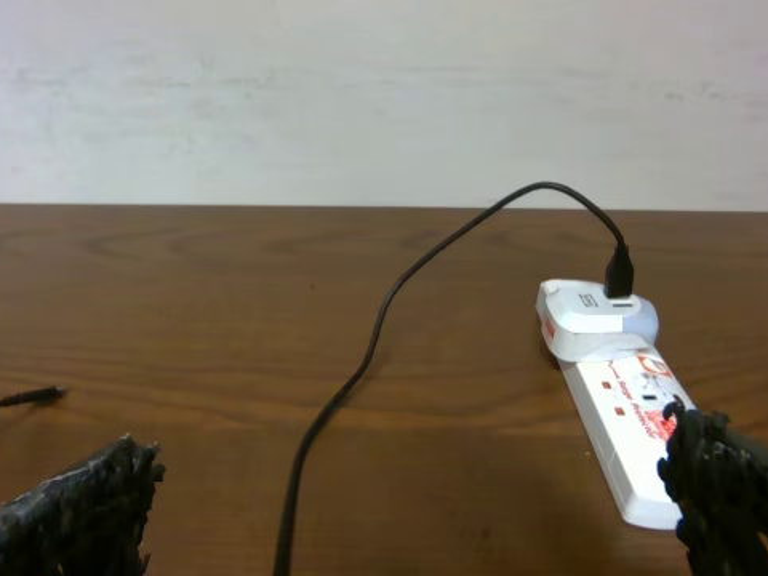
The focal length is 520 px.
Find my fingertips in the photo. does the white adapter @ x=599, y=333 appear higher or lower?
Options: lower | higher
higher
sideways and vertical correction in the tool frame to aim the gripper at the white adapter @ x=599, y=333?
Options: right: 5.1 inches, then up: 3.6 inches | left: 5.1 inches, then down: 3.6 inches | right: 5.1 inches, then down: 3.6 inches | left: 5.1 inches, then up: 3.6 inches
right: 5.1 inches, then down: 3.6 inches
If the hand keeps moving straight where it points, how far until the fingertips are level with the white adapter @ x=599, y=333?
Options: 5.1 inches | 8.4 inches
8.4 inches
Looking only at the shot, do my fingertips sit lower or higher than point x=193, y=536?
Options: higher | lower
higher
